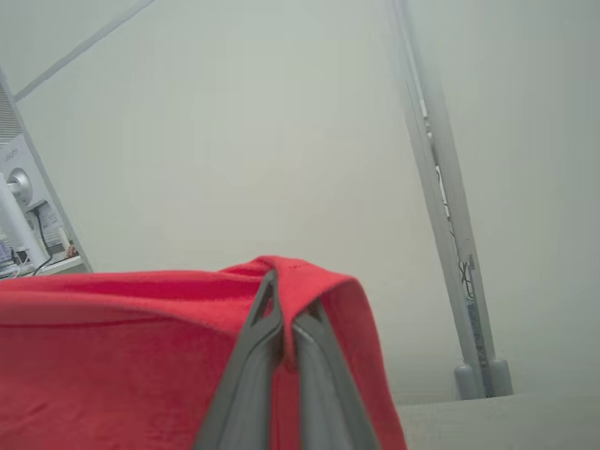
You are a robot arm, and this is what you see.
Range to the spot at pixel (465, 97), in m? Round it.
About 0.59 meters
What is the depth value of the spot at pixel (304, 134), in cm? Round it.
About 66 centimeters
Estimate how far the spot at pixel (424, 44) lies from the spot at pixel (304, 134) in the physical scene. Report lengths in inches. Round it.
About 10 inches
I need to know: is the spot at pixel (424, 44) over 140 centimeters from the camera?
No
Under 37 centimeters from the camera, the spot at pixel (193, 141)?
No
